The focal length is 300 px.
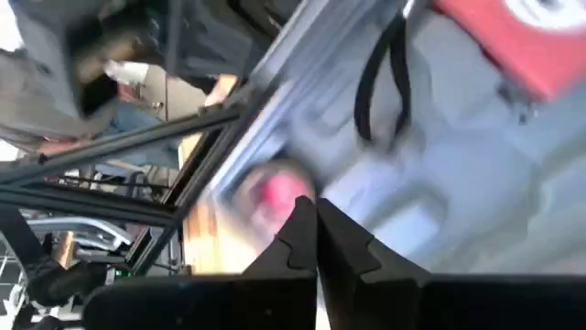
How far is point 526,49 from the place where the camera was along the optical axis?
0.163 meters

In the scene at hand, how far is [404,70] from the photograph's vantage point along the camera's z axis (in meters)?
0.225

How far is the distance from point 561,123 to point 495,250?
69 mm

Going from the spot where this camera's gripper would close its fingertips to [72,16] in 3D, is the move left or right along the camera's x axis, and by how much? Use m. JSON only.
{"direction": "left", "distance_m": 0.099}

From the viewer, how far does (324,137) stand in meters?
0.274

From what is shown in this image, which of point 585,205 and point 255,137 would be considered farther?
point 255,137

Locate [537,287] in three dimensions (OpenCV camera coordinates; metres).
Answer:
(0.030, 0.015, 0.036)

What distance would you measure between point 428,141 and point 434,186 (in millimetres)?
31

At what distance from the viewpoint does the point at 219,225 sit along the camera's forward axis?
376 millimetres

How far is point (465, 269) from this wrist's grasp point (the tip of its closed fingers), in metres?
0.102

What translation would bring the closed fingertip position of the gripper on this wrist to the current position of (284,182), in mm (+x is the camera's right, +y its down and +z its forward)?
(-18, -1, 192)

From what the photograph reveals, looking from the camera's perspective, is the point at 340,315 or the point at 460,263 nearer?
the point at 340,315

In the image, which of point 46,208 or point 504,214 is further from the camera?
point 46,208

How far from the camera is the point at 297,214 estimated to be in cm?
8.9

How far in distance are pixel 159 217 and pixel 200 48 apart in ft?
1.123

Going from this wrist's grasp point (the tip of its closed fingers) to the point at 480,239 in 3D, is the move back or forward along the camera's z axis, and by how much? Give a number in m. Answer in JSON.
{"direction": "forward", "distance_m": 0.046}

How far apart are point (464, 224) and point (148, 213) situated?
1.347ft

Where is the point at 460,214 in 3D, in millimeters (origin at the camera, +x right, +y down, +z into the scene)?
(95, 28, 167)

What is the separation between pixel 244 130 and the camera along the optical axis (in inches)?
15.26

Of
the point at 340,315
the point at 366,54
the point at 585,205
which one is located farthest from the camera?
the point at 366,54

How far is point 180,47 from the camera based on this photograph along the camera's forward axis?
0.548 feet

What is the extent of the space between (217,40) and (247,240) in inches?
8.45

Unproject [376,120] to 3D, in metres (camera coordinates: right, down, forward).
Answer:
(0.066, -0.035, 0.233)

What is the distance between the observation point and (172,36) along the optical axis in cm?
16.2

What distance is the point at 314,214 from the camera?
0.089 meters

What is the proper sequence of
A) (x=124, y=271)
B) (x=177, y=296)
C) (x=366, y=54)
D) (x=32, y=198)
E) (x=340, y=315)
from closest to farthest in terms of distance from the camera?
(x=177, y=296), (x=340, y=315), (x=366, y=54), (x=32, y=198), (x=124, y=271)

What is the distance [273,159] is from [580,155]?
0.808 ft
